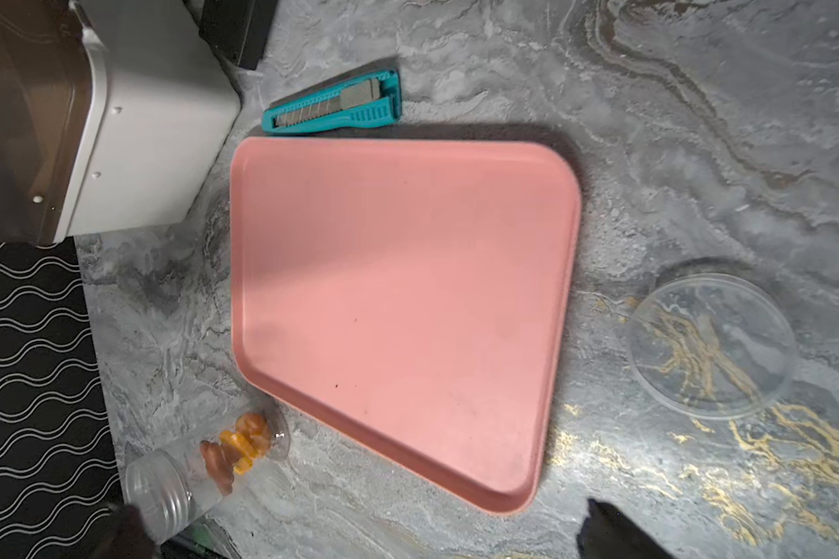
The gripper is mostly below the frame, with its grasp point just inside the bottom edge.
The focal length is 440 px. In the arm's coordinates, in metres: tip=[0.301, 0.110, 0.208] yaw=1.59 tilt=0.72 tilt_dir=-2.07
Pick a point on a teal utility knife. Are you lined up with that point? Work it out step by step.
Teal utility knife: pixel (333, 103)
Spot straight below the gripper: (583, 337)
Error right in the picture ≈ -0.178 m
Error up in the picture ≈ 0.139 m
Picture right, in the arm's axes = (cos(yaw), sin(yaw)) = (cos(1.59), sin(1.59)) = (-0.019, 1.000)
Picture up, in the arm's axes = (-sin(yaw), cos(yaw)) = (-1.000, -0.019)
Move = error right · picture right + error up · picture up = -0.178 · (-0.019, 1.000) + 0.139 · (-1.000, -0.019) = (-0.136, -0.181) m
Target = tip + move = (0.301, 0.110) + (-0.136, -0.181) = (0.165, -0.071) m
Length of the move = √((-0.136)² + (-0.181)²) = 0.226 m
Lined up (within 0.02 m)? 0.226 ≥ 0.02, so no
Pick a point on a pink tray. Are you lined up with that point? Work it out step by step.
Pink tray: pixel (406, 275)
Spot straight below the gripper: (583, 337)
Error right in the picture ≈ -0.121 m
Error up in the picture ≈ 0.023 m
Picture right, in the arm's axes = (cos(yaw), sin(yaw)) = (cos(1.59), sin(1.59)) = (-0.019, 1.000)
Picture up, in the arm's axes = (-sin(yaw), cos(yaw)) = (-1.000, -0.019)
Move = error right · picture right + error up · picture up = -0.121 · (-0.019, 1.000) + 0.023 · (-1.000, -0.019) = (-0.021, -0.121) m
Target = tip + move = (0.301, 0.110) + (-0.021, -0.121) = (0.280, -0.011) m
Length of the move = √((-0.021)² + (-0.121)²) = 0.123 m
Lined up (within 0.02 m)? 0.123 ≥ 0.02, so no
